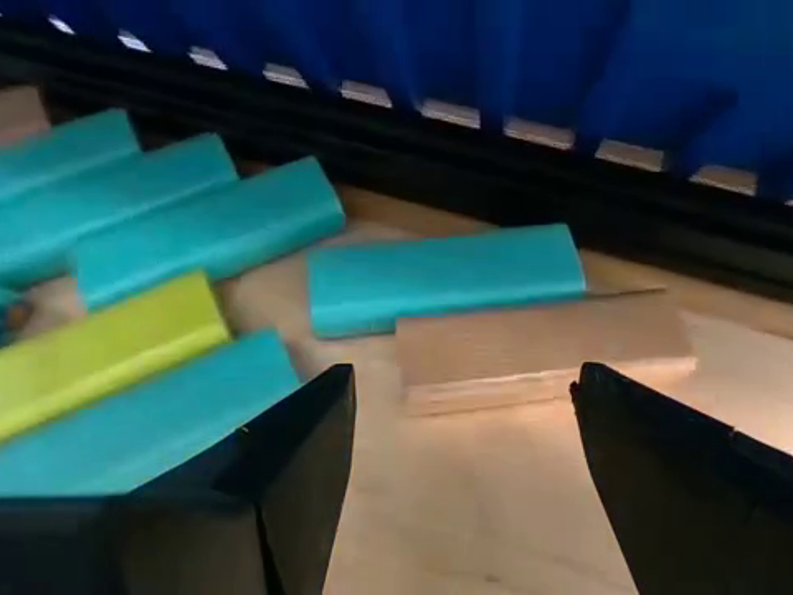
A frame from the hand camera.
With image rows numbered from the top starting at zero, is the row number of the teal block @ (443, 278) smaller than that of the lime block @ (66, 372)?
yes

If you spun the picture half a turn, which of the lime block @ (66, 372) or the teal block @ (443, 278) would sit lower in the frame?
the teal block

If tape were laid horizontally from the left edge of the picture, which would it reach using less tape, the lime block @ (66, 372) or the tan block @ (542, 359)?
the lime block

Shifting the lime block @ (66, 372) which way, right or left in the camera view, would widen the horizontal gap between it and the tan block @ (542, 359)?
left

